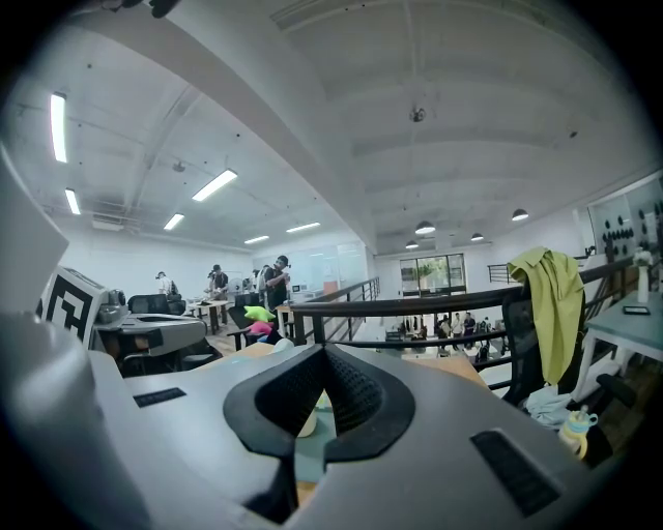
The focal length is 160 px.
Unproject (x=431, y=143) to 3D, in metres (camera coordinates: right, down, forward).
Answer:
(2.051, -2.464, 2.313)

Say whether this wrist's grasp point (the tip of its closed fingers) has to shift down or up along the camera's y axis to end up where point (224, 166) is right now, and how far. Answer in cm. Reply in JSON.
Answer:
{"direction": "up", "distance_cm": 216.9}

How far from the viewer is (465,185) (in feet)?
11.211

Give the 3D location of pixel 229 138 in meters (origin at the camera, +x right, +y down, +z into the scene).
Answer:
(-1.706, -2.215, 1.974)

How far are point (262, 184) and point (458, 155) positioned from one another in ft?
15.614

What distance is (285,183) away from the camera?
3.705 m

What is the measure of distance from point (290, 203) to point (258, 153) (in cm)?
220.5

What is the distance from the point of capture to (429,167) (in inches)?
118.39

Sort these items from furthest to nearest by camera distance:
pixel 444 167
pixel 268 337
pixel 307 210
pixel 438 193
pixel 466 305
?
pixel 307 210, pixel 438 193, pixel 444 167, pixel 268 337, pixel 466 305

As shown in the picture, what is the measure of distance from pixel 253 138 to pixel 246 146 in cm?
25.0

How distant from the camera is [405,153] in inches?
106.06

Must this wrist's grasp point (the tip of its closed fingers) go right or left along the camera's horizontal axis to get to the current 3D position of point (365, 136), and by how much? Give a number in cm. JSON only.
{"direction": "right", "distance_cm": 67.2}

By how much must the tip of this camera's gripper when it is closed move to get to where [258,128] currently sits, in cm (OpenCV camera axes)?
(-45.1, -95.4, 66.9)

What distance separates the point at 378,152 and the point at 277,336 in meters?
3.670

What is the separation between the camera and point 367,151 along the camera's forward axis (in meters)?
2.717

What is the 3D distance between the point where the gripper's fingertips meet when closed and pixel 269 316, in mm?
1864

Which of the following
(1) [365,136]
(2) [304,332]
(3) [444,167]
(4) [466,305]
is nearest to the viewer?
(4) [466,305]

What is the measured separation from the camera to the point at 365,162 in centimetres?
303.5

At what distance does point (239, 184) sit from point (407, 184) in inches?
174.26

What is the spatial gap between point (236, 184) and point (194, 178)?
103.8cm

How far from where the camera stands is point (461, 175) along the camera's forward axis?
306.2 centimetres

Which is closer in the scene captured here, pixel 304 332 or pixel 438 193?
pixel 304 332

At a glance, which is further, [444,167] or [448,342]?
[444,167]

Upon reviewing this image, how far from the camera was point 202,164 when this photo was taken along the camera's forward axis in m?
2.338

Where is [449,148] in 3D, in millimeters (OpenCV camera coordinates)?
(2534, -2491, 2344)

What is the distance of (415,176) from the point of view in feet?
11.126
